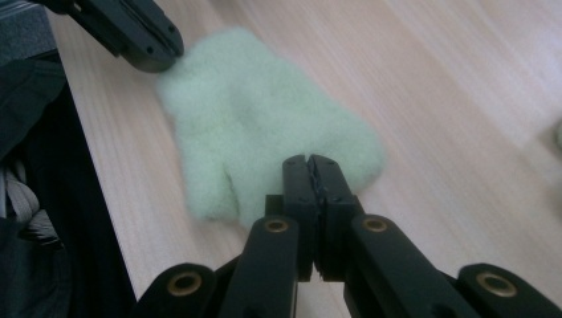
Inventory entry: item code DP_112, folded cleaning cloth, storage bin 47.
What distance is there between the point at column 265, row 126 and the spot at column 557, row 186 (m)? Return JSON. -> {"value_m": 0.140}
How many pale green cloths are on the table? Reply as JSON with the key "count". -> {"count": 1}
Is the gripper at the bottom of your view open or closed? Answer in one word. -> Closed
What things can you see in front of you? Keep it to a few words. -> A pale green cloth, a light wooden table, dark fabric and black gripper parts.
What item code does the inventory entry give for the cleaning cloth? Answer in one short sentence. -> The item code is DP_112.
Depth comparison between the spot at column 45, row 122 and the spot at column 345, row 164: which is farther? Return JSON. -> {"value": "spot at column 45, row 122"}
